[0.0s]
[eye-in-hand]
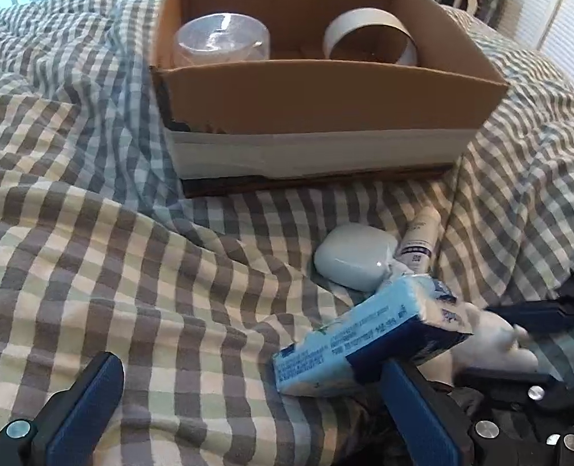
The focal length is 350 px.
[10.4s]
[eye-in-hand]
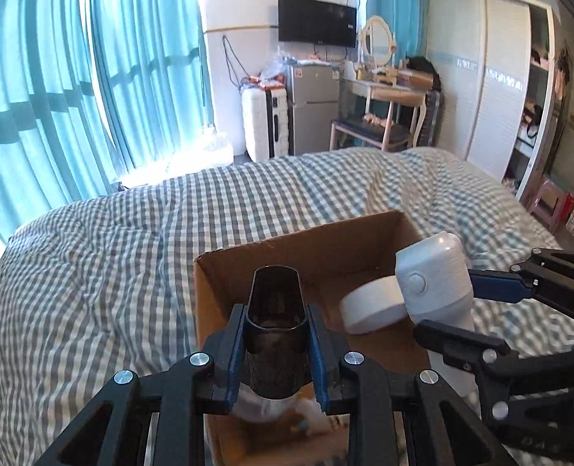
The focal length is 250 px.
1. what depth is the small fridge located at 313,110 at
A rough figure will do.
approximately 69 inches
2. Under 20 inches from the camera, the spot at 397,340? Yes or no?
yes
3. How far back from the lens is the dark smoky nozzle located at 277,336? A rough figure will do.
approximately 4 inches
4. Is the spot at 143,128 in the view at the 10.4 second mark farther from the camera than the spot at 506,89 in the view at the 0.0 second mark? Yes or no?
yes
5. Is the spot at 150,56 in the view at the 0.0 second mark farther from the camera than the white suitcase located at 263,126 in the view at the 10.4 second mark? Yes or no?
no
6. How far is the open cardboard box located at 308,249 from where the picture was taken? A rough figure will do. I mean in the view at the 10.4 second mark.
approximately 10 inches
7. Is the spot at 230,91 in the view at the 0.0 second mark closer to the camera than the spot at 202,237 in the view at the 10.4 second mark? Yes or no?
yes
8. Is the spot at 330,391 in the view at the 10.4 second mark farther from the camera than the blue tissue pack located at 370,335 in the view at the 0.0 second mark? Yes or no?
no
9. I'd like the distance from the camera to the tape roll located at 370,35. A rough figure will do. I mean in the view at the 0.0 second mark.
approximately 13 inches
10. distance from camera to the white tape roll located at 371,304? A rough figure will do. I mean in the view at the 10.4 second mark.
approximately 9 inches
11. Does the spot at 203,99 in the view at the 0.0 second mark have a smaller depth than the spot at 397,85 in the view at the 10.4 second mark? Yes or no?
yes
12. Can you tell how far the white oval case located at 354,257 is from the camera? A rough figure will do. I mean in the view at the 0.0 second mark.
approximately 8 inches
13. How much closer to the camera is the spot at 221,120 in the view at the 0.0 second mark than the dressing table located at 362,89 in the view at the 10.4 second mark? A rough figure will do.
63 inches
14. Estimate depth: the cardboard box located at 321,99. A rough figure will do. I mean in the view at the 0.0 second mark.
approximately 7 inches
